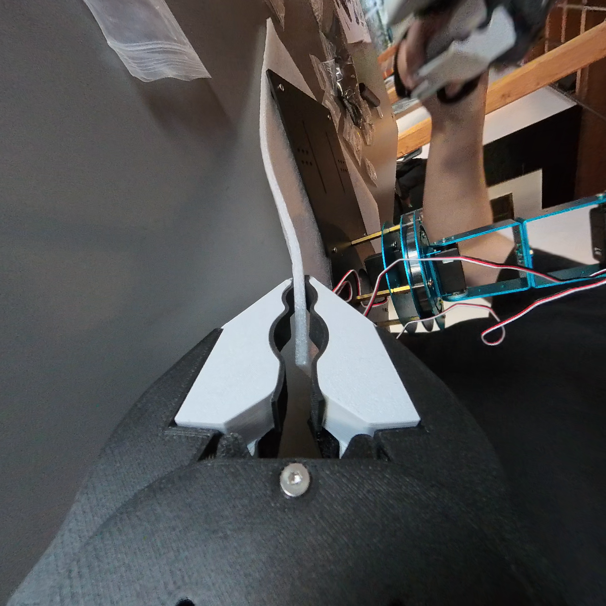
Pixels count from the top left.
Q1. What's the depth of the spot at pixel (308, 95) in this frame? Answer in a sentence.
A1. The spot at pixel (308, 95) lies at roughly 274 millimetres from the camera.

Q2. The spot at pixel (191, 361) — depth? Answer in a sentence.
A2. The camera sees the spot at pixel (191, 361) at a depth of 82 millimetres.

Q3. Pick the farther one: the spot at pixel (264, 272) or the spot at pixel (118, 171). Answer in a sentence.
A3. As for the spot at pixel (264, 272) and the spot at pixel (118, 171), the farther away is the spot at pixel (264, 272).

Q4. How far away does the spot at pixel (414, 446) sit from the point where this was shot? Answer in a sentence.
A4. The distance between the lens and the spot at pixel (414, 446) is 59 millimetres.

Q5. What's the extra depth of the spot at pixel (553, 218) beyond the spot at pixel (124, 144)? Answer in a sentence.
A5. Relative to the spot at pixel (124, 144), the spot at pixel (553, 218) is further back by 2531 millimetres.

